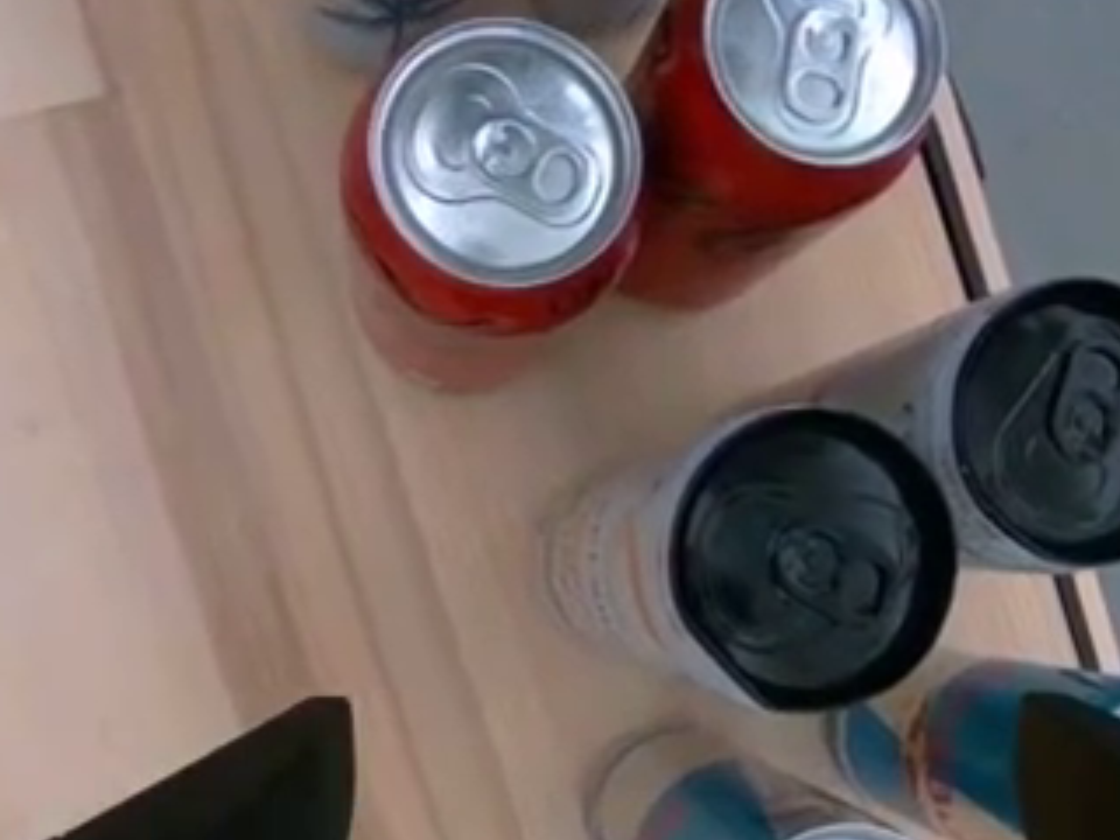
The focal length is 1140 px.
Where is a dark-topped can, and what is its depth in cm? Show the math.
Location: (1044, 397)
Edges: (971, 304), (1093, 564)
Size in pixels = √((1093 − 971)² + (564 − 304)²) = 287 px
Actual size ≈ 5.5 cm
Depth = focal length × actual size / size in pixels = 1140 × 5.5 / 287 = 21.8 cm
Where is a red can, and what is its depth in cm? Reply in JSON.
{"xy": [789, 75], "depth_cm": 23.9}
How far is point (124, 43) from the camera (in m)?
0.372
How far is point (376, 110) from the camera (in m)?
0.222
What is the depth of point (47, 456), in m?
0.366
